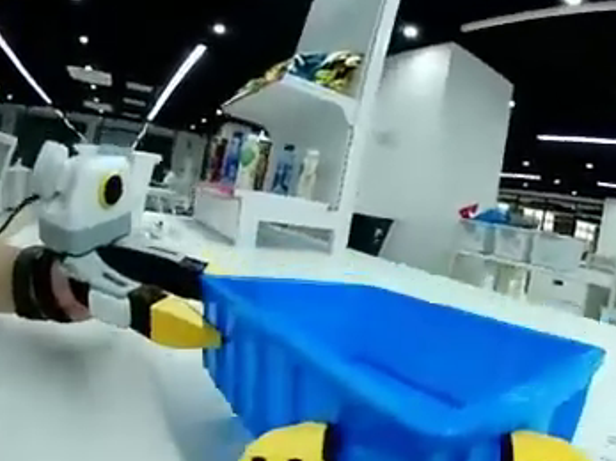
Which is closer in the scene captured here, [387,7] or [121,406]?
[121,406]

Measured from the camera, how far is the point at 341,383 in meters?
0.109

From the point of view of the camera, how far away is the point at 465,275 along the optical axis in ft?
8.527

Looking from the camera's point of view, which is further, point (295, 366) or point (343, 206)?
point (343, 206)

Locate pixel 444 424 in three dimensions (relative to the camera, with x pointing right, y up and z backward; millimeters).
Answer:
(32, -49, -80)

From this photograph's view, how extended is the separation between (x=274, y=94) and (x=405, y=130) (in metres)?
2.053

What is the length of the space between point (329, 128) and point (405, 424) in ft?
4.281

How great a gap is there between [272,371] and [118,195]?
7.38 inches

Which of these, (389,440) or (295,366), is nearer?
(389,440)

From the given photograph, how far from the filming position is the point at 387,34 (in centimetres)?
124.1

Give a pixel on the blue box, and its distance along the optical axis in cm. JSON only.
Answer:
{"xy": [402, 373], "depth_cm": 27.7}

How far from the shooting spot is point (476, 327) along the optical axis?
0.752 ft

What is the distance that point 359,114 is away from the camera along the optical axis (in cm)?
123.6

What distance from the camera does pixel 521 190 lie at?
494.5 cm

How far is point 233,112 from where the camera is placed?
1.608 m

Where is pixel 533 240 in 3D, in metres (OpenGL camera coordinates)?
(1.476, -0.056, -2.150)

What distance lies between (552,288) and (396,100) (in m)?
2.110

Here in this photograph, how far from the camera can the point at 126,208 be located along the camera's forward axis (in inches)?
11.04
